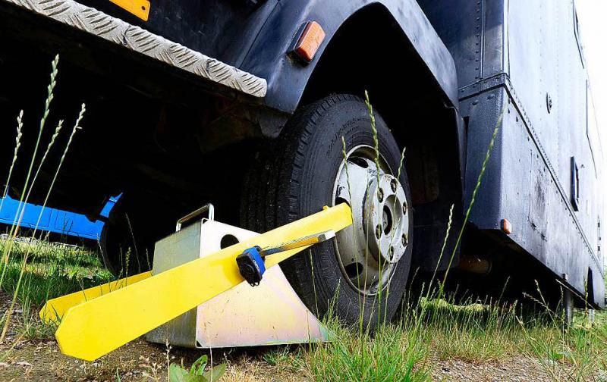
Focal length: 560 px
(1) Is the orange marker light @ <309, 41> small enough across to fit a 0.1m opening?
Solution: yes
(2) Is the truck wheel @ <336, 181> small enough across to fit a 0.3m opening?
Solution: no
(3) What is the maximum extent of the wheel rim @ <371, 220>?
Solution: 0.49m
